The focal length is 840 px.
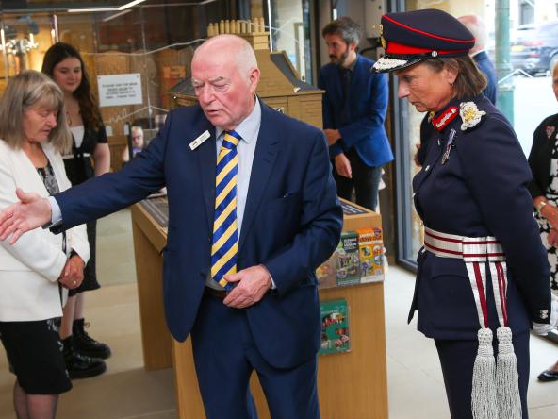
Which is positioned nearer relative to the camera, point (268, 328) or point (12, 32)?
point (268, 328)

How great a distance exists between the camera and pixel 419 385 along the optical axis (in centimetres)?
431

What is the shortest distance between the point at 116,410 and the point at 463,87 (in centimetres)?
260

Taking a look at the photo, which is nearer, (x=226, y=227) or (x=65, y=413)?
(x=226, y=227)

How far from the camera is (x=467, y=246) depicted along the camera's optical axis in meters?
2.40

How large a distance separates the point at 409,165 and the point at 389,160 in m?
0.89

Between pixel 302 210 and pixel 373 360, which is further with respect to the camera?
pixel 373 360

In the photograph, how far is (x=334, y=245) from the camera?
8.84 ft

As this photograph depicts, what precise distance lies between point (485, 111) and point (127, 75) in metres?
4.43

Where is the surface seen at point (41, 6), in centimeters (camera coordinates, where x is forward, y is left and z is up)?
(611, 174, 148)

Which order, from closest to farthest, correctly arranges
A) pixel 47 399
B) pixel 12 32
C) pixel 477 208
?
pixel 477 208 → pixel 47 399 → pixel 12 32

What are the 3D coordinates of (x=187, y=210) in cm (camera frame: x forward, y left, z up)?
(257, 28, 0)

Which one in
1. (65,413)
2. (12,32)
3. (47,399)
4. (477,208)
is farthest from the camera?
(12,32)

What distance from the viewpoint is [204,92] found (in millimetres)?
2482

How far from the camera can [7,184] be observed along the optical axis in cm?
318

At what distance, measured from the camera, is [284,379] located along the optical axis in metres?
2.67

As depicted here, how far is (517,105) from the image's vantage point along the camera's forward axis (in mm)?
5119

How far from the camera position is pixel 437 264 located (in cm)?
245

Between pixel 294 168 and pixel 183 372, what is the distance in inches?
54.2

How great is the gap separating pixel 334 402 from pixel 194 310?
4.68 feet

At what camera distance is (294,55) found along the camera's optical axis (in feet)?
21.7

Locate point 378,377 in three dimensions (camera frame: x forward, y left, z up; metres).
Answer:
(3.84, -0.45, -0.76)

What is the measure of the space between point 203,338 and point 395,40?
1.10 m
